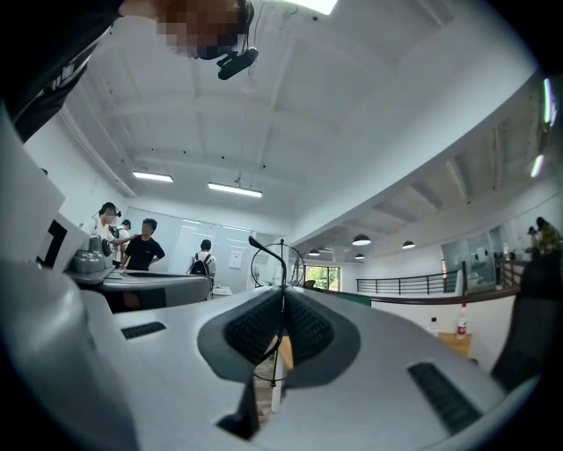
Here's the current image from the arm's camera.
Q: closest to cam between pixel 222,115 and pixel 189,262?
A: pixel 222,115
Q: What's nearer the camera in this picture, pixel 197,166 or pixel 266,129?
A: pixel 266,129
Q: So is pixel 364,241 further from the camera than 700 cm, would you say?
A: no
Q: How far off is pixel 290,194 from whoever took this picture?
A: 384 cm
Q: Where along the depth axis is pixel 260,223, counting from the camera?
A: 371 cm
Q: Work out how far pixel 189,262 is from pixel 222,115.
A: 339 cm
